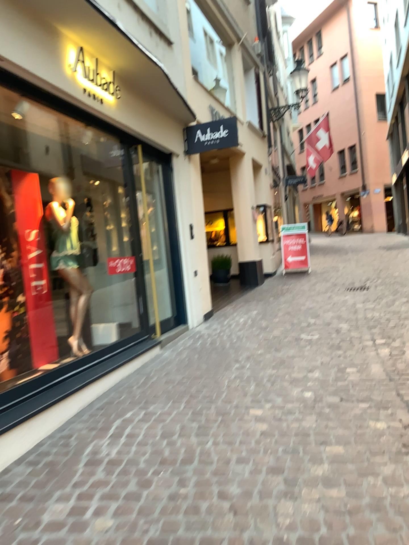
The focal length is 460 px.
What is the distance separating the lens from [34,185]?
4.16 meters

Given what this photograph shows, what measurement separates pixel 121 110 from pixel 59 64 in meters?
1.00

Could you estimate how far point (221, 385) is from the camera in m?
3.72

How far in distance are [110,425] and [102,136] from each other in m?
2.85

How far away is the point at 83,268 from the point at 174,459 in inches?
97.3

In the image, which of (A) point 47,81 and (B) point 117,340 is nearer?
(A) point 47,81

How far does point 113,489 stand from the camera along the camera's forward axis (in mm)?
2316

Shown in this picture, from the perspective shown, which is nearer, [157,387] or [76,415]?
[76,415]

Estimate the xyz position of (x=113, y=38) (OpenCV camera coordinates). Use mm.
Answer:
(-737, -1857, 3703)

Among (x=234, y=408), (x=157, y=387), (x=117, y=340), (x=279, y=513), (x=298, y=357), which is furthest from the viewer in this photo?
(x=117, y=340)

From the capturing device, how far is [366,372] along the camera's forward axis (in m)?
3.76

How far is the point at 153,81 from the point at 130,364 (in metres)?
2.84

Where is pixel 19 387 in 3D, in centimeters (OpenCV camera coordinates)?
(-125, 82, 309)

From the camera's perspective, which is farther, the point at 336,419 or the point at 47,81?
the point at 47,81

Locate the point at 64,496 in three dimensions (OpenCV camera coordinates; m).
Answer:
(-0.70, 1.15, 2.29)

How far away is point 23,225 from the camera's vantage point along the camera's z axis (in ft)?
13.3

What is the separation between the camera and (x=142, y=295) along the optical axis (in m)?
4.95

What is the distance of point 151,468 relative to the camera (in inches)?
98.4

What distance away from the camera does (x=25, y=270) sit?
4051 millimetres

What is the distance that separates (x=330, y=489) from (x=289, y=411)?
0.94 meters

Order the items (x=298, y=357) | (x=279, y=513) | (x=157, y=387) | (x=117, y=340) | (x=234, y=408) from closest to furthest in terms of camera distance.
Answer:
(x=279, y=513) < (x=234, y=408) < (x=157, y=387) < (x=298, y=357) < (x=117, y=340)

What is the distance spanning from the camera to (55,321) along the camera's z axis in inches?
173

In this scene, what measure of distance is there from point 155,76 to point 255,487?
3.85 m
